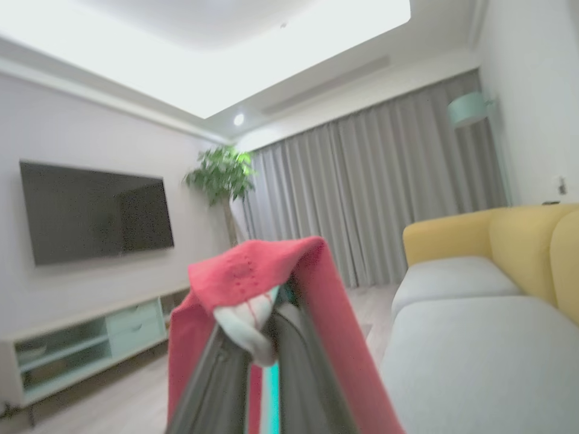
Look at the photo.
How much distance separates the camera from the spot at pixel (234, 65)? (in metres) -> roughly 2.90 m
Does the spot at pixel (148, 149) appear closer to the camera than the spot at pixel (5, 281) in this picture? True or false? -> false
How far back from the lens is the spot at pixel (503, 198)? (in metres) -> roughly 3.09 m
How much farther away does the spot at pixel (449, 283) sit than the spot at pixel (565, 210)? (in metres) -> roughly 0.39 m
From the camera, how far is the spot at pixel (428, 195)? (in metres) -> roughly 3.34 m
